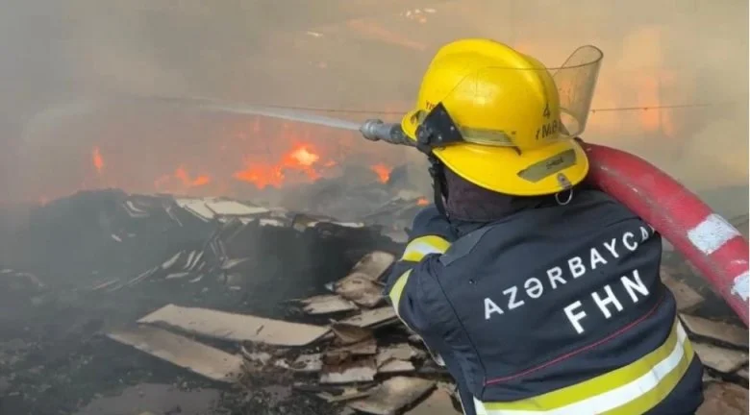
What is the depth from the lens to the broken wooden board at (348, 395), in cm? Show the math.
Opposite edges: (317, 396), (374, 388)
Actual span across the line of sight ≈ 18.6 cm
Apparent span = sqrt((374 - 317)^2 + (396 - 388)^2) = 58 px
Focal length ≈ 750 px
Depth = focal length * actual span / apparent span = 750 * 18.6 / 58 = 240.5 cm
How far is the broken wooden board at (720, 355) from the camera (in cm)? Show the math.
Opposite edges: (692, 346), (748, 358)
Actual span across the line of sight ≈ 20.0 cm
Apparent span = sqrt((748 - 692)^2 + (358 - 346)^2) = 57 px
Depth = focal length * actual span / apparent span = 750 * 20.0 / 57 = 263.2 cm
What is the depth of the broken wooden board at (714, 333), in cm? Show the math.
Opposite edges: (680, 318), (749, 334)
Actual span across the line of sight ≈ 26.8 cm
Apparent span = sqrt((749 - 680)^2 + (334 - 318)^2) = 71 px
Depth = focal length * actual span / apparent span = 750 * 26.8 / 71 = 283.1 cm
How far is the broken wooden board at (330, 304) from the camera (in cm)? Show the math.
Opposite edges: (301, 308), (354, 302)
Actual span across the line of sight ≈ 20.8 cm
Apparent span = sqrt((354 - 301)^2 + (308 - 302)^2) = 53 px
Depth = focal length * actual span / apparent span = 750 * 20.8 / 53 = 294.3 cm
